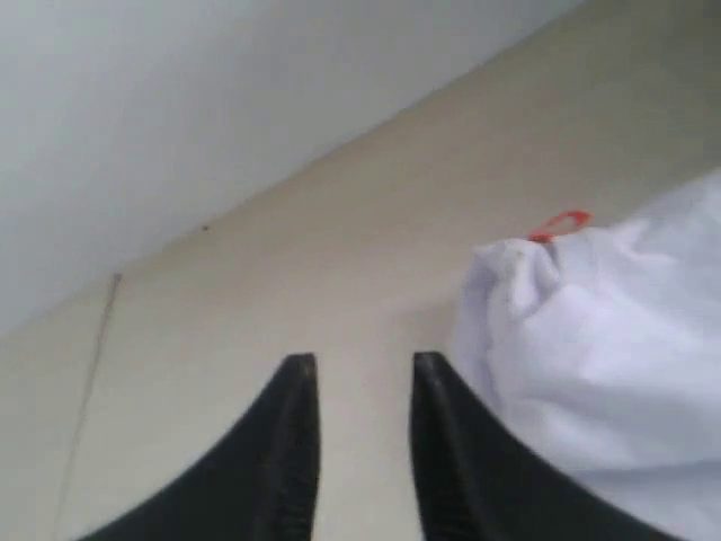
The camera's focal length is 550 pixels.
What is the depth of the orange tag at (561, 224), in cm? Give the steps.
True span ≈ 4.1 cm
Endpoints: (529, 236), (591, 214)
Span in the image = √((591 - 529)² + (236 - 214)²) = 66 px
Depth = focal length · true span / span in the image = 550 · 4.1 / 66 = 34.2 cm
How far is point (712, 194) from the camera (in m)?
0.33
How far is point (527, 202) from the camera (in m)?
0.40
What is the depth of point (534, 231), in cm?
37.6
